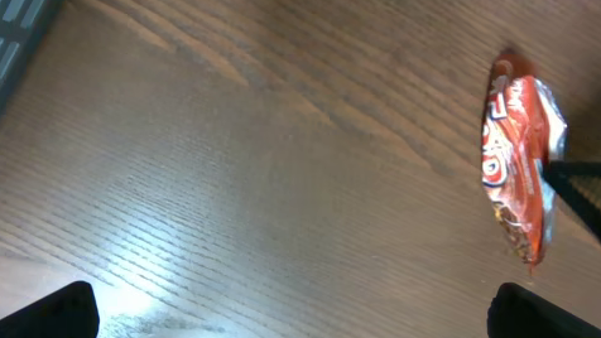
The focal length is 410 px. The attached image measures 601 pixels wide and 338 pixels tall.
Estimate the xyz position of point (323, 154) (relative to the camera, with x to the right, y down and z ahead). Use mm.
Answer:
(18, -12, 324)

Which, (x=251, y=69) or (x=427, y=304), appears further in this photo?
(x=427, y=304)

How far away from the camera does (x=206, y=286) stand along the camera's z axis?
32.2cm

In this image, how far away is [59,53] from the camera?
28.9cm

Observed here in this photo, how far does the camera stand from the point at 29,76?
0.942 ft

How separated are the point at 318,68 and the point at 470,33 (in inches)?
5.03

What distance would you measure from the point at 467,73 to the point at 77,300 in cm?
32.5

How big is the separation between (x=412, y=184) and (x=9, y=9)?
0.294 meters

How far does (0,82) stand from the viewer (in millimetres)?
254

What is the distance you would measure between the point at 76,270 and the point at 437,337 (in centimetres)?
29.9

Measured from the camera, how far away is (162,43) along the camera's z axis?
0.298 m

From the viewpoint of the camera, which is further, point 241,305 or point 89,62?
point 241,305

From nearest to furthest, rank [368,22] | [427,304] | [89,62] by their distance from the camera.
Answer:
[89,62] < [368,22] < [427,304]

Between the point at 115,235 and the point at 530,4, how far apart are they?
379 millimetres

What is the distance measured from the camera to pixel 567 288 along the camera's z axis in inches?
14.48

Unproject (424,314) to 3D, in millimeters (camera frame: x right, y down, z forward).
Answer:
(105, 123, 351)

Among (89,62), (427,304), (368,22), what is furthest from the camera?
(427,304)

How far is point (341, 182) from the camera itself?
0.328 meters

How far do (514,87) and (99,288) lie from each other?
35.4cm

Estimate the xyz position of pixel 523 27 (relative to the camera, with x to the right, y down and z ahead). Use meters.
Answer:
(0.183, -0.117, 0.336)

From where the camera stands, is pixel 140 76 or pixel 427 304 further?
pixel 427 304

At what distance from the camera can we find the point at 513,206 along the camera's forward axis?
319 millimetres

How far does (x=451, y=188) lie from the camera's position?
342 millimetres
